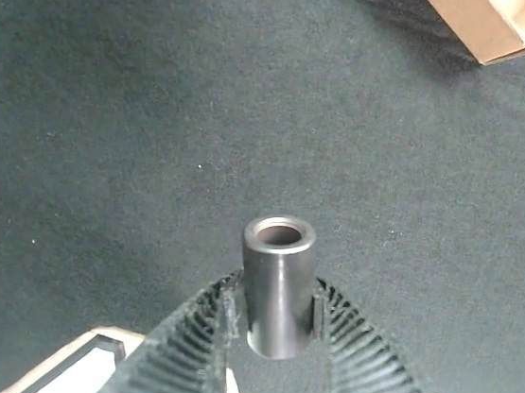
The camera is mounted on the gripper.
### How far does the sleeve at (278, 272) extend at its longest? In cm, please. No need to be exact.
4 cm

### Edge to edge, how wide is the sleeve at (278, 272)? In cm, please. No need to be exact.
2 cm

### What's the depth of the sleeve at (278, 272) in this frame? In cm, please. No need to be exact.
11 cm

